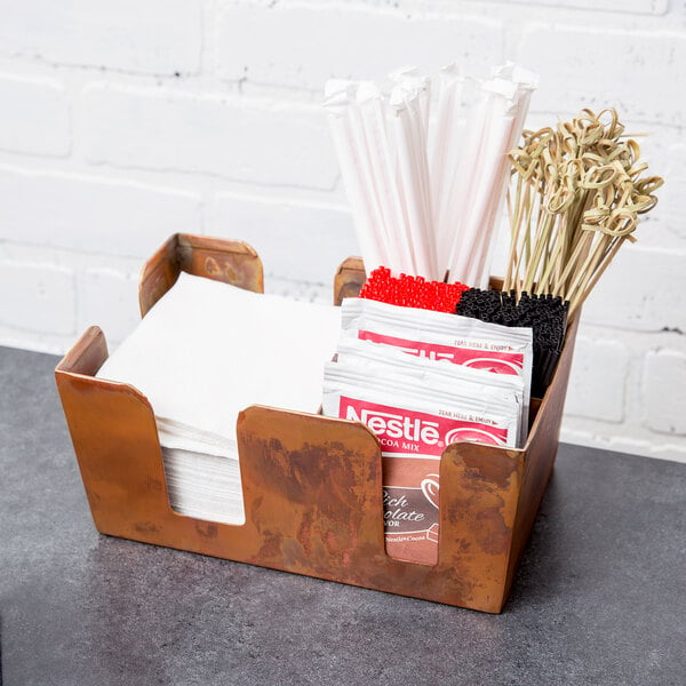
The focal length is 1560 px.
1. Is the red and white packet at [416, 438] more than 5 cm wide, edge to edge? Yes or no?
yes
2. With the gripper opened to 30 cm, will the bundle of straws at [428, 167] fit between the fingers? Yes or no?
yes
3. Measure the copper bar caddy for me, longest side. (in cm) No need to be exact.
25
